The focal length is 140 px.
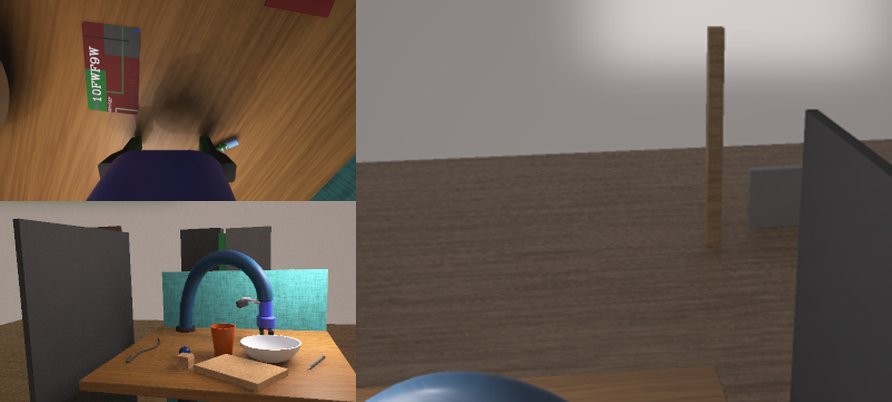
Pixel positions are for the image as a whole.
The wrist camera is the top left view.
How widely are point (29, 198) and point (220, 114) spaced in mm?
282

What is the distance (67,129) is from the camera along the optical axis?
15.5 centimetres

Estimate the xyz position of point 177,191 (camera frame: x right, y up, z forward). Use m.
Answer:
(0.000, -0.042, 0.063)

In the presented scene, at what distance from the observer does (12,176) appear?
17.6 centimetres

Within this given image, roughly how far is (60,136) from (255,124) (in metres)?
0.224

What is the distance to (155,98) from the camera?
143 millimetres

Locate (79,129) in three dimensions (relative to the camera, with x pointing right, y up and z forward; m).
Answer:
(-0.113, -0.034, 0.155)

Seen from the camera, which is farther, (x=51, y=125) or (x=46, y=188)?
(x=46, y=188)

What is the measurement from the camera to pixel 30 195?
0.607ft

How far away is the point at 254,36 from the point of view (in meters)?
0.125

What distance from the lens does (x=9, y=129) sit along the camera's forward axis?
0.514 ft

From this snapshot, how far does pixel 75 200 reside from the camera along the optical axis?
0.611ft

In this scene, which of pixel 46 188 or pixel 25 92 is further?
pixel 46 188

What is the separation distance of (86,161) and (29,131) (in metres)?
0.071

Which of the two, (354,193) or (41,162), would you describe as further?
(354,193)

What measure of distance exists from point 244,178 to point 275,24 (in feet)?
0.573

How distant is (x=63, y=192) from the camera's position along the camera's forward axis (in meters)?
0.183
